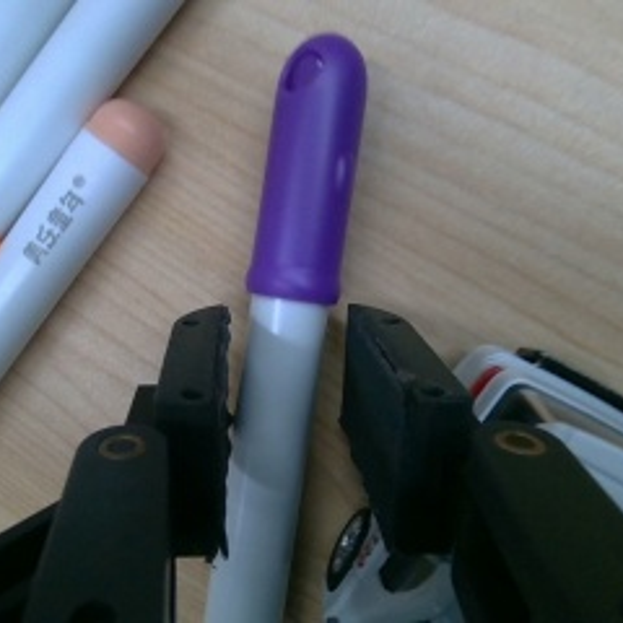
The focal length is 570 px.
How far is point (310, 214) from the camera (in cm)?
9.4
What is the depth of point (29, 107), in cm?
10.2
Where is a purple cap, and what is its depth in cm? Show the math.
Position in the image: (320, 84)
Endpoints: (291, 299), (328, 35)
Size in the image = √((328 − 291)² + (299 − 35)²) = 267 px
True size ≈ 3.9 cm
Distance from the camera = focal length × true size ÷ size in the image = 570 × 3.9 ÷ 267 = 8.3 cm
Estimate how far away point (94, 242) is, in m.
0.108
